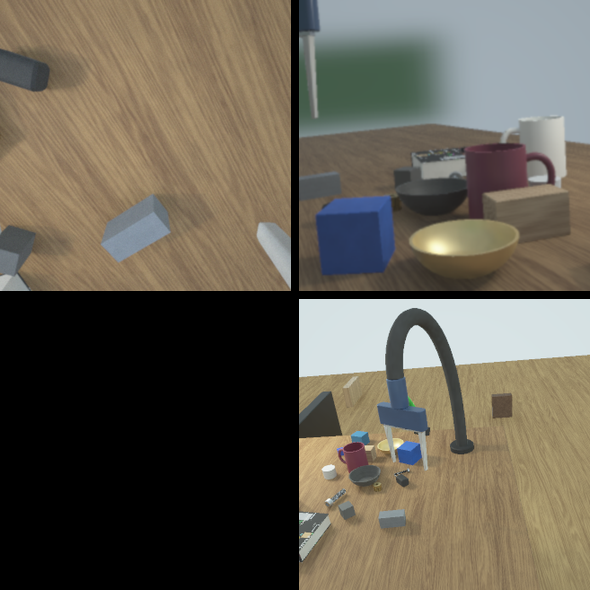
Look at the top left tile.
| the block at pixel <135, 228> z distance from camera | 20.7 centimetres |
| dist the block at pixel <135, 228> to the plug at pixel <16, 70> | 18.4 centimetres |
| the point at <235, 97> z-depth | 20.1 centimetres |
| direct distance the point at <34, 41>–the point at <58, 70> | 3.2 centimetres |
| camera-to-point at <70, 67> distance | 19.6 centimetres |
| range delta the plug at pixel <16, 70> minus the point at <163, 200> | -6.5 centimetres |
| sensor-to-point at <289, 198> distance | 23.3 centimetres |
